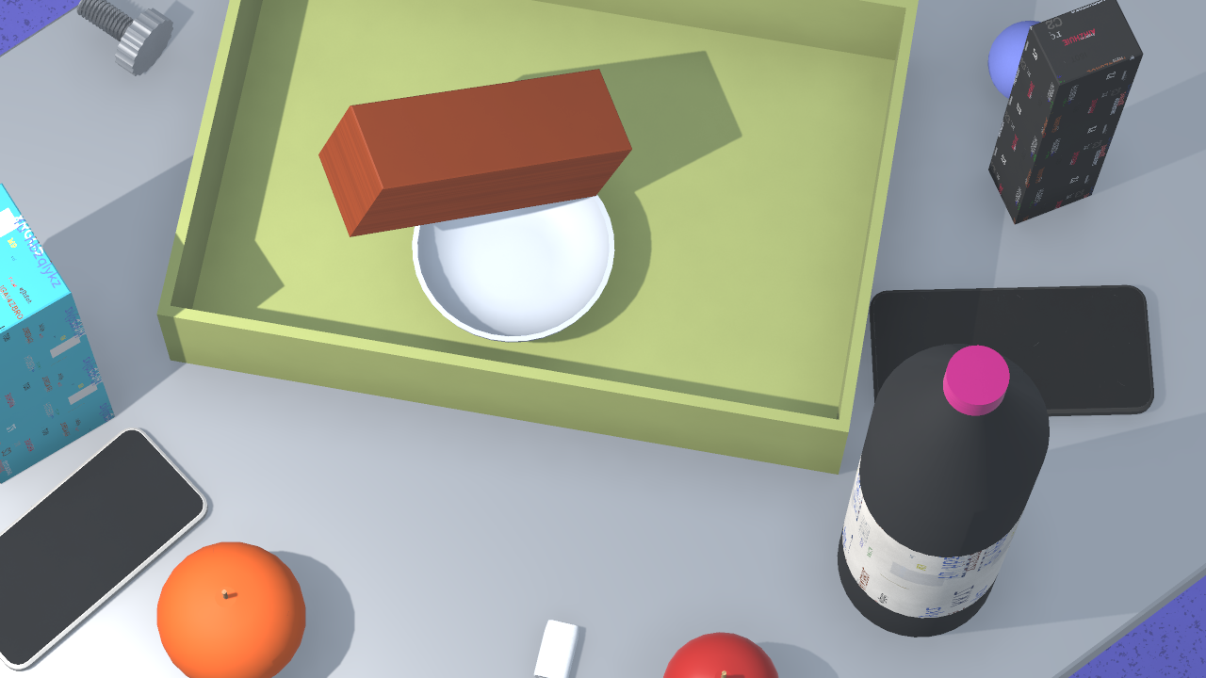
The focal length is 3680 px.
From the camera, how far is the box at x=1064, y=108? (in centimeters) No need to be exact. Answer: 195 centimetres or so.
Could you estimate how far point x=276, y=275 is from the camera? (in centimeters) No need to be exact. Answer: 208 centimetres or so.
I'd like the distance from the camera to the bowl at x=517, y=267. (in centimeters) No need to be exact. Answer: I'd say 208 centimetres.
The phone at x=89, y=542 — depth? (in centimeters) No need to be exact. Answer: Around 202 centimetres.
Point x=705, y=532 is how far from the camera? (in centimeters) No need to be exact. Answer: Around 204 centimetres.
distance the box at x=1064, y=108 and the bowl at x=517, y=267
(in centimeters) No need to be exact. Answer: roughly 33 centimetres
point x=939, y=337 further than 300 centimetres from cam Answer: No
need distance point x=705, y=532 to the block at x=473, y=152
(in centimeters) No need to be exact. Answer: I'd say 25 centimetres.
